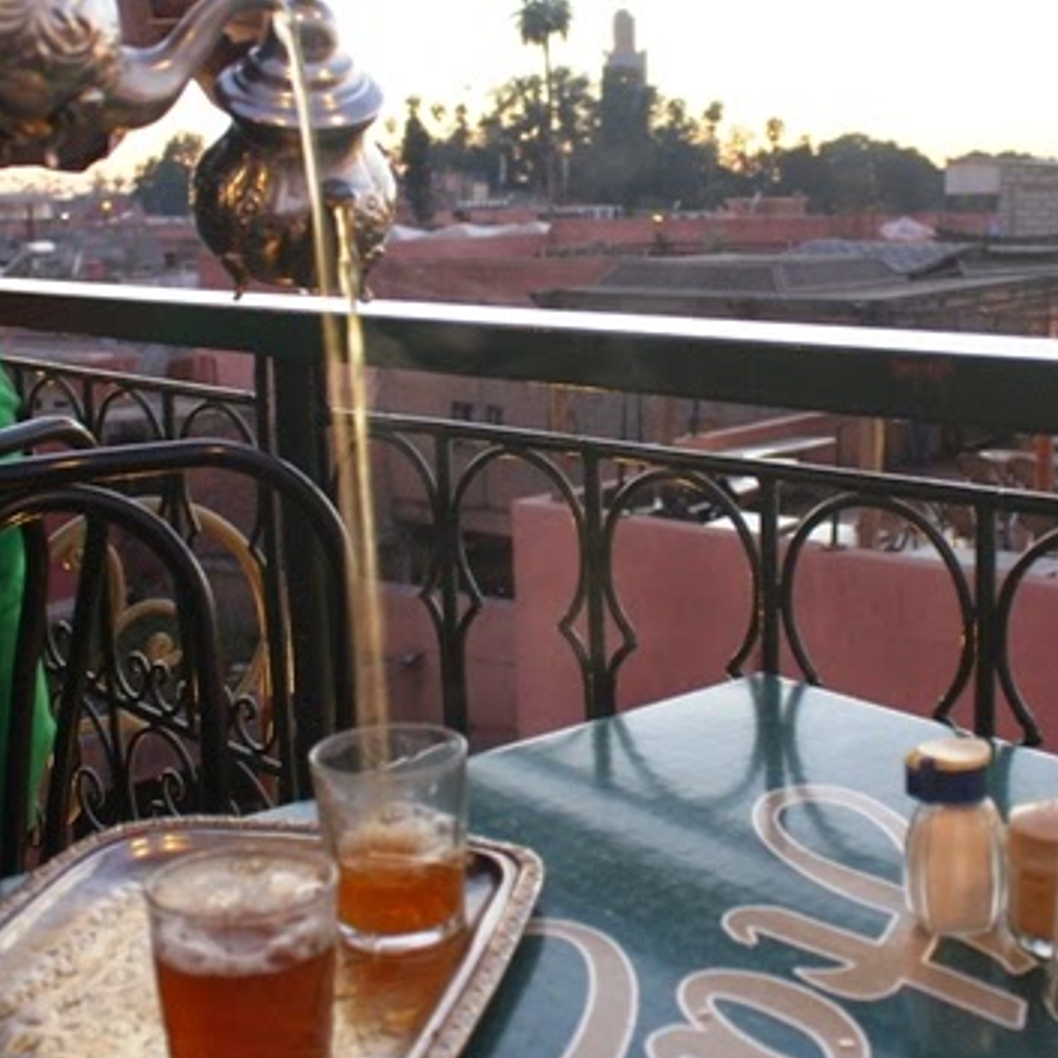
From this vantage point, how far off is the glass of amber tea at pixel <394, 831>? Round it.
96 cm.
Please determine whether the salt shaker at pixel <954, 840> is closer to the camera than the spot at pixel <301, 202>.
Yep.
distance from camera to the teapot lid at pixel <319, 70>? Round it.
114 cm.
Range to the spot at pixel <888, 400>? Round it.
136 cm.
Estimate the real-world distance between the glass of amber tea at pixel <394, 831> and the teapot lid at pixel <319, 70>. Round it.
37 cm.
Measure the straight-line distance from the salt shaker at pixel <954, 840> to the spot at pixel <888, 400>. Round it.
43 cm.
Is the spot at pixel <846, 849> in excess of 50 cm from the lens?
Yep.
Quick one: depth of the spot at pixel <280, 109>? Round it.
112 cm.
